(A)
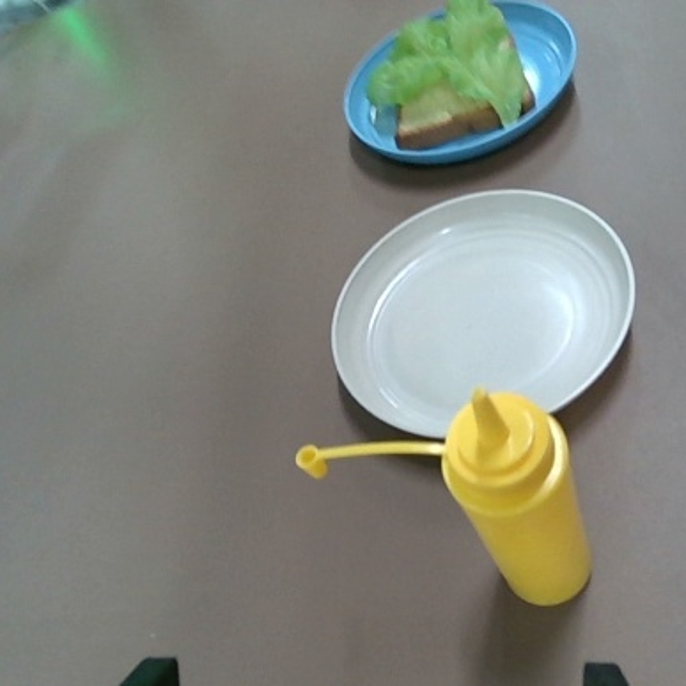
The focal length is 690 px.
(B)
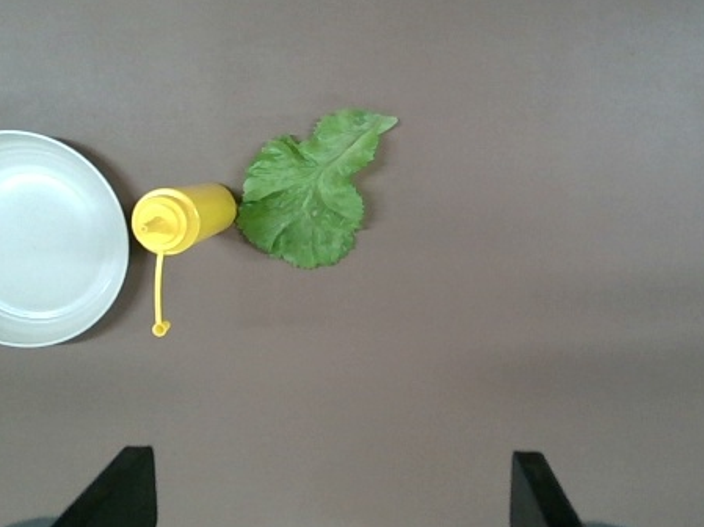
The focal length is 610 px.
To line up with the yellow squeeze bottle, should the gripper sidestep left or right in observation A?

right

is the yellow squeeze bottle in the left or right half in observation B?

left

